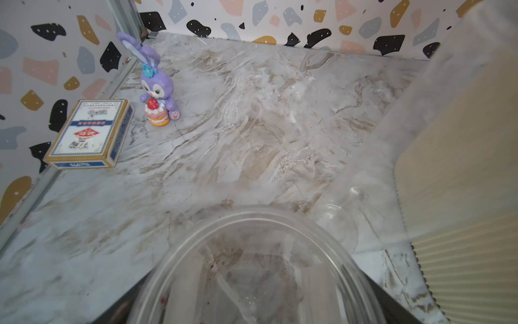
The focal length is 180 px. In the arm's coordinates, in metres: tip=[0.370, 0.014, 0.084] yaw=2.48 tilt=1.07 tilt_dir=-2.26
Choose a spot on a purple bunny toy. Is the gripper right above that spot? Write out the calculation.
Purple bunny toy: at (155, 80)
Going straight down, the gripper lands at: (252, 283)
Error right in the image ≈ -0.114 m
Error up in the image ≈ 0.186 m
Image right, in the arm's axes = (cos(yaw), sin(yaw)) = (cos(2.48), sin(2.48)) = (-0.789, 0.614)
Image up, in the arm's axes = (-sin(yaw), cos(yaw)) = (-0.614, -0.789)
Move = error right × image right + error up × image up = -0.114 × (-0.789, 0.614) + 0.186 × (-0.614, -0.789) = (-0.024, -0.217) m
Target = tip + move = (0.370, 0.014) + (-0.024, -0.217) = (0.346, -0.203) m
Length of the move = √((-0.024)² + (-0.217)²) = 0.218 m
Lined up (within 0.02 m)? 0.218 ≥ 0.02, so no
